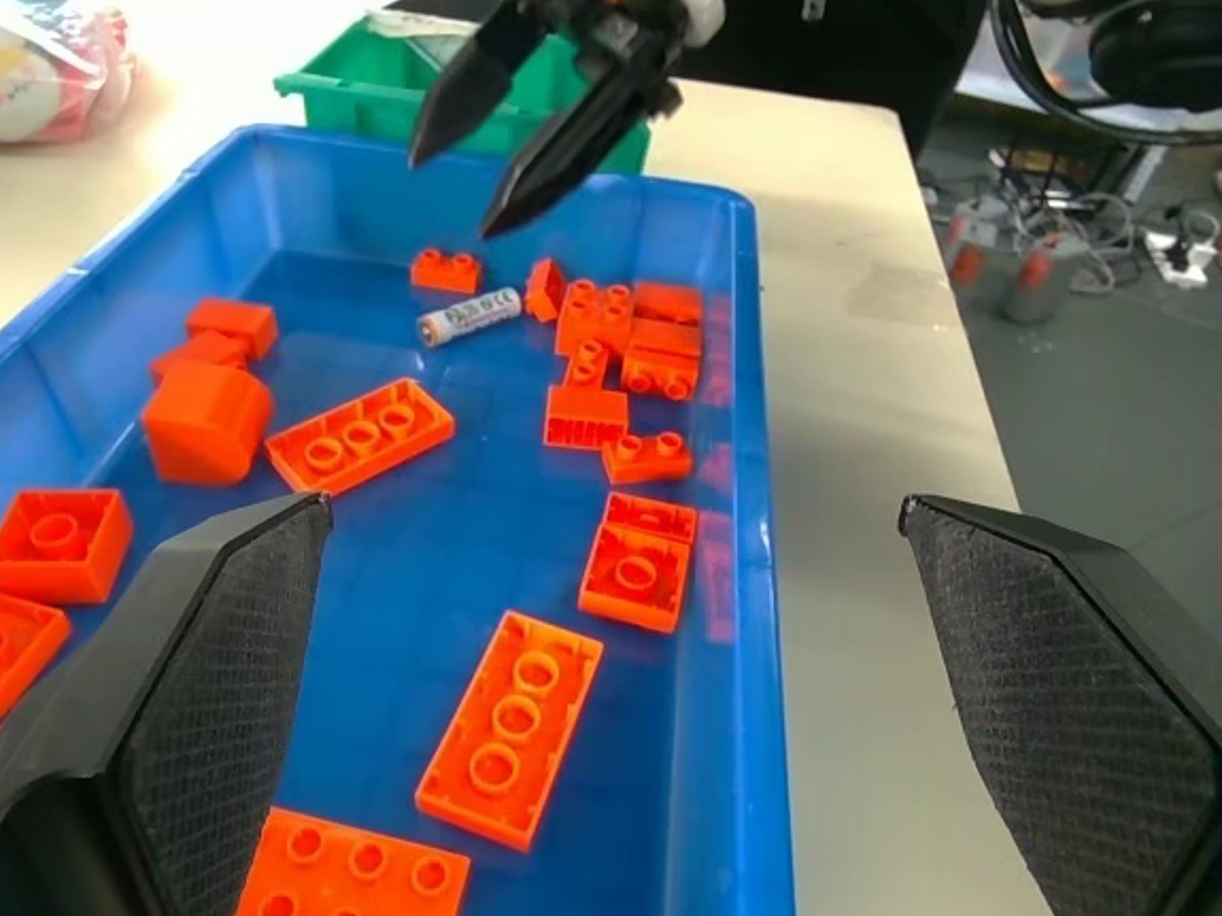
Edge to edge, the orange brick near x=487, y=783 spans 2.9 centimeters.
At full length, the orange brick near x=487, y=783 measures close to 5.8 centimeters.
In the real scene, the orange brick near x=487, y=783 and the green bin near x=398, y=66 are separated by 40.1 centimeters, point to point.
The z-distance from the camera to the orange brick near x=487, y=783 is 20.0 centimeters.
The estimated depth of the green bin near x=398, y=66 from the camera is 46.0 centimeters.
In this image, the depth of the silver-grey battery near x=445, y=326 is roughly 33.2 centimeters.
